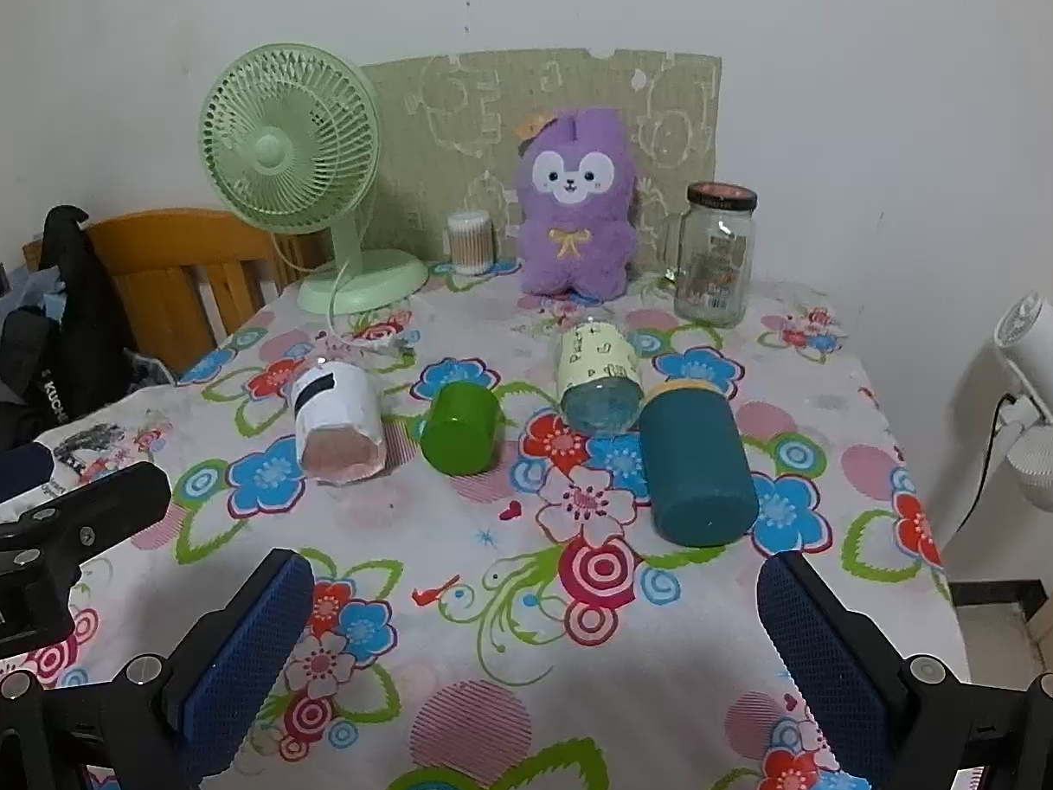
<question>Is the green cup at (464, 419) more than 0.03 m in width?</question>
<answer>Yes.</answer>
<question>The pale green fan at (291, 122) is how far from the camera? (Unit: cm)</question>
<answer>The pale green fan at (291, 122) sits about 41.8 cm away.</answer>
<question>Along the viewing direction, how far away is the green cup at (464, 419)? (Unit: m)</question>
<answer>Roughly 0.337 m.</answer>
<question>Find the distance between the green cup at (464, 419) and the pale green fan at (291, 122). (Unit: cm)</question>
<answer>Close to 34.4 cm.</answer>
